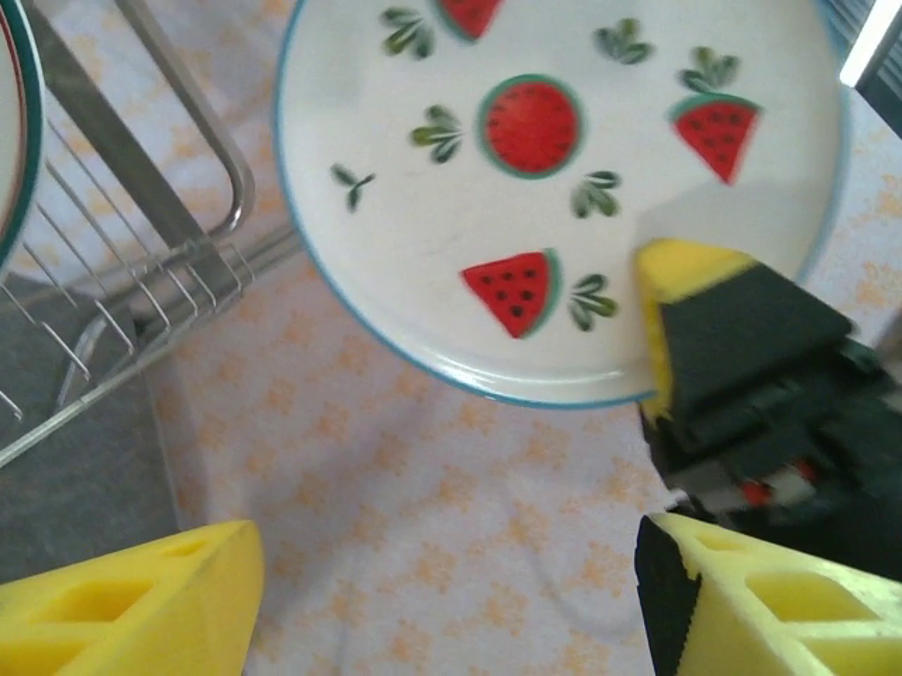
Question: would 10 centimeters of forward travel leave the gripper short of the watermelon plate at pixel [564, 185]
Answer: Yes

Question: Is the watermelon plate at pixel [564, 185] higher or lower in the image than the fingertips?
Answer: Higher

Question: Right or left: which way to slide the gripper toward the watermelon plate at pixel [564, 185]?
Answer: Right

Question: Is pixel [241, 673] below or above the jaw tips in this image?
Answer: Below

